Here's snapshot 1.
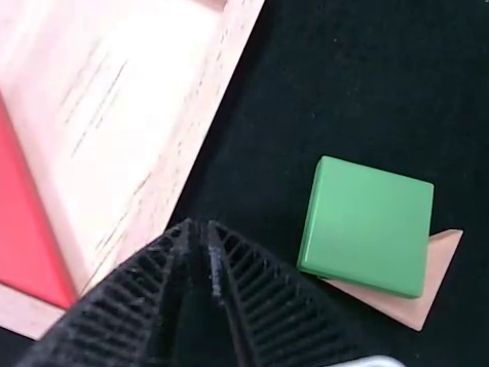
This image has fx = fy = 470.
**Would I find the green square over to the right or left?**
right

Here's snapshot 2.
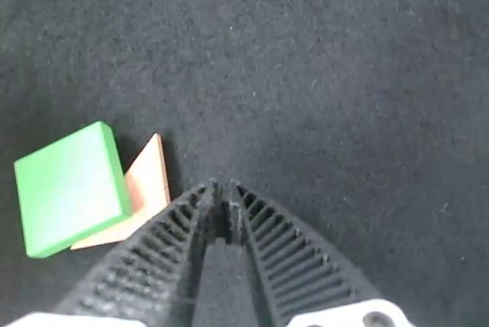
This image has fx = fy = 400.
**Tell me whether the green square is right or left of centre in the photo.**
left

